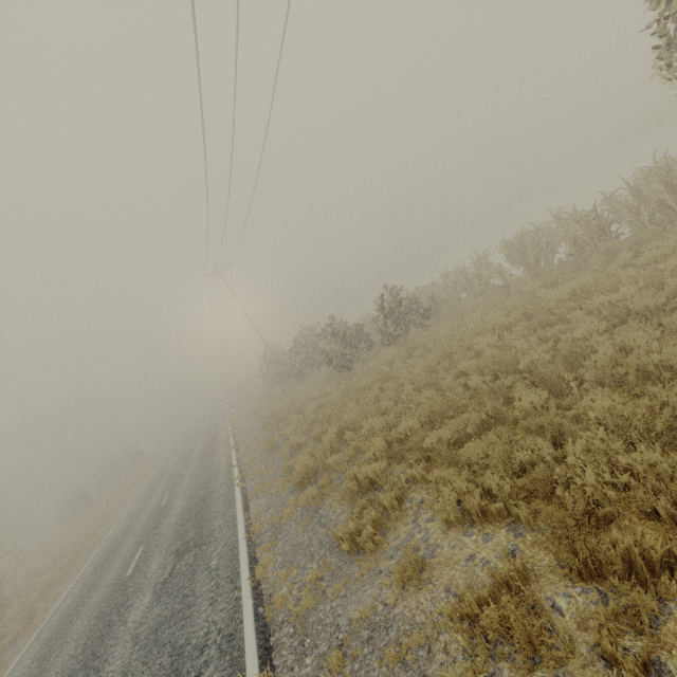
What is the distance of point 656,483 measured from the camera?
3449mm

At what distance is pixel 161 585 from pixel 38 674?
3.26m

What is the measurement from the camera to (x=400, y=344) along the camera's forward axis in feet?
49.3

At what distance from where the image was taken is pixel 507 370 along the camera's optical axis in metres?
7.07

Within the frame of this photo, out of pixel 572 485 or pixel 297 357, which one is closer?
pixel 572 485

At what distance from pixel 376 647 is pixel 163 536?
32.9 ft

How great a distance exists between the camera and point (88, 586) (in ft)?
37.3

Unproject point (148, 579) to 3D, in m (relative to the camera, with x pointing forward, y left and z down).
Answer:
(8.75, 4.91, 6.22)

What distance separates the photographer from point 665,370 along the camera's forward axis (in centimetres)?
446

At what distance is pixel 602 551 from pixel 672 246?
7.88 meters

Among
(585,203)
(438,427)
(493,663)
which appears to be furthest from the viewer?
(585,203)

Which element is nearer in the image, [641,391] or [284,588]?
[641,391]

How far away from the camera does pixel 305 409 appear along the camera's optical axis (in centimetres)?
1524

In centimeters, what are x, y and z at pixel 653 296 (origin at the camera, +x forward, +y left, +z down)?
(634, -589, -78)

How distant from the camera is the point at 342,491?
666 centimetres

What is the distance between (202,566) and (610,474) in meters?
8.14

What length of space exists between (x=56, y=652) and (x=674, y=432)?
13.2 meters

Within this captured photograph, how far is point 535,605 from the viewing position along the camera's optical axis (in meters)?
3.27

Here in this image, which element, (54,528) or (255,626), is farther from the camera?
(54,528)

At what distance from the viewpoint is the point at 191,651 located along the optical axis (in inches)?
210

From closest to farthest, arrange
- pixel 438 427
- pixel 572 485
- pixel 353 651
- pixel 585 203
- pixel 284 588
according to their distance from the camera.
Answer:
pixel 353 651
pixel 572 485
pixel 284 588
pixel 438 427
pixel 585 203
